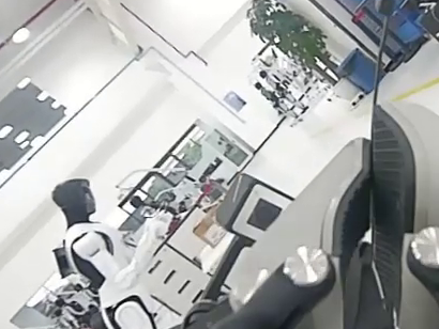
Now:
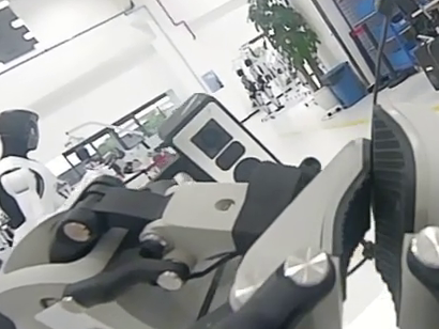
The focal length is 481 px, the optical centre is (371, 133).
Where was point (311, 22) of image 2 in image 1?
[312, 20]
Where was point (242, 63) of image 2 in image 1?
[257, 76]
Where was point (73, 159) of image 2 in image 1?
[128, 208]
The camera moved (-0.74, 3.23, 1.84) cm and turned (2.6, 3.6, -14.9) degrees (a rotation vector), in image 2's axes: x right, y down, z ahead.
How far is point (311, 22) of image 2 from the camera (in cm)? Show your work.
Match in image 1: (312, 20)
Lens distortion: small
With the camera's turn undone = (312, 20) rotated by (-2.6, -3.6, 14.9) degrees = (310, 27)
Parallax in y = 27 - 22 = 5 px, too small to triangulate
Depth ~ 514.4 cm
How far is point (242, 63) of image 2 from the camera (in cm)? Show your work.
Match in image 1: (257, 76)
Lens distortion: small
With the camera's turn undone = (257, 76) rotated by (-2.6, -3.6, 14.9) degrees = (242, 66)
Parallax in y = 66 - 63 = 3 px, too small to triangulate
Depth ~ 613.7 cm
